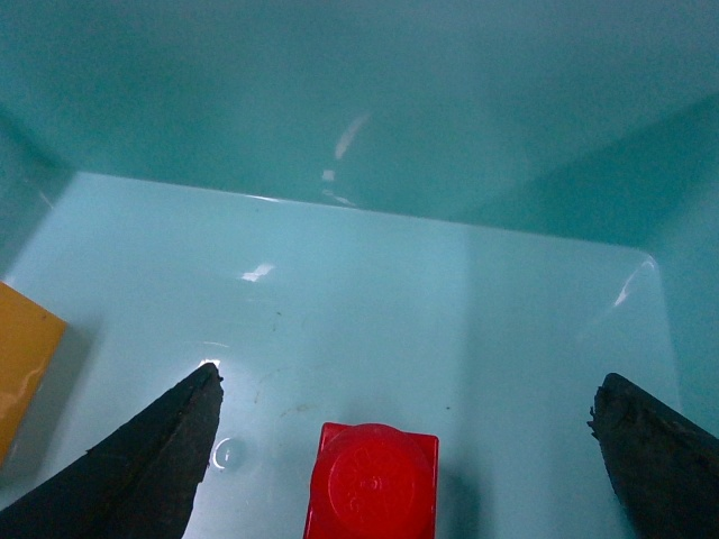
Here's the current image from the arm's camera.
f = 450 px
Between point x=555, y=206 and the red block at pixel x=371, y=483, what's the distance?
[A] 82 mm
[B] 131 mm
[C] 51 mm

B

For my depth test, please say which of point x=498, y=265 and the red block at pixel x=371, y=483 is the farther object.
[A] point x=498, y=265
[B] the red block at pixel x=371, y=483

A

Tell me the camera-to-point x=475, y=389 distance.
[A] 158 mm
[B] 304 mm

A

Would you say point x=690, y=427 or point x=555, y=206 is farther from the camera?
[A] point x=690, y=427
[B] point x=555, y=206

B

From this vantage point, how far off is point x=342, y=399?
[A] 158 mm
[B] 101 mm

A

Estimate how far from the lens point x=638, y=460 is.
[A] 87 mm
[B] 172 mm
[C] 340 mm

A

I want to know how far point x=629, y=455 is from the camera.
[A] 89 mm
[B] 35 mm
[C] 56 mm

A

